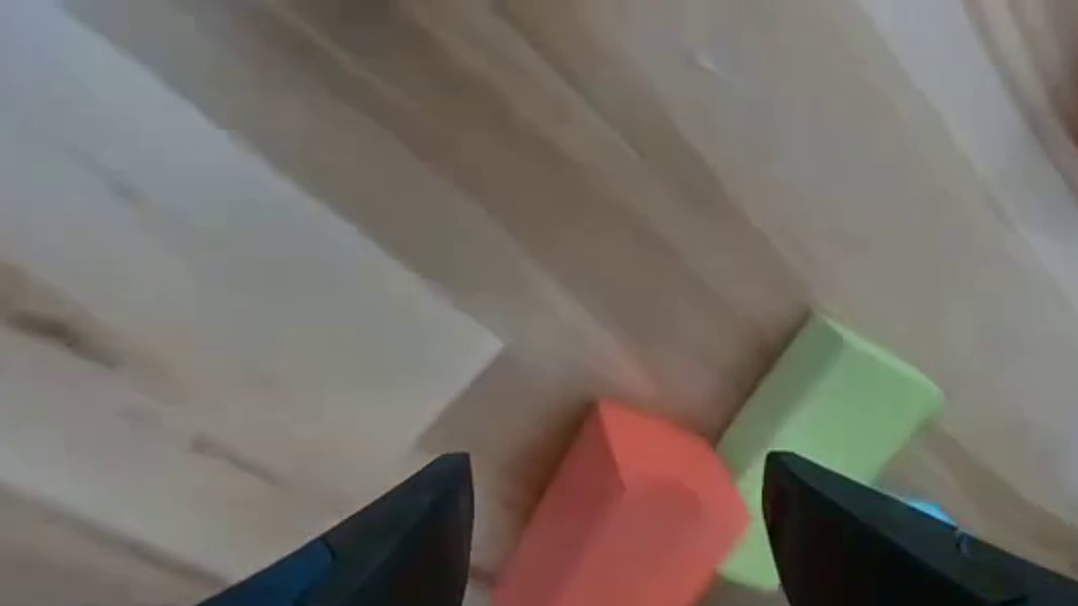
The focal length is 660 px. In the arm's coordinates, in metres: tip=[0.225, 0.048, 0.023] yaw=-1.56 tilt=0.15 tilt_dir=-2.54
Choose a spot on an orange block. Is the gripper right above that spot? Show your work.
Orange block: at (610, 546)
Where the gripper would land: (601, 373)
Offset right in the picture ≈ -0.002 m
Offset up in the picture ≈ -0.022 m
Picture right, in the arm's axes = (cos(yaw), sin(yaw)) = (cos(-1.56), sin(-1.56)) = (0.011, -1.000)
Picture up, in the arm's axes = (-sin(yaw), cos(yaw)) = (1.000, 0.011)
Move = offset right × picture right + offset up × picture up = -0.002 × (0.011, -1.000) + (-0.022) × (1.000, 0.011) = (-0.022, 0.002) m
New position = tip + move = (0.225, 0.048) + (-0.022, 0.002) = (0.203, 0.050) m
Distance to move = √((-0.022)² + 0.002²) = 0.022 m
Lined up (within 0.02 m)? 0.022 ≥ 0.02, so no
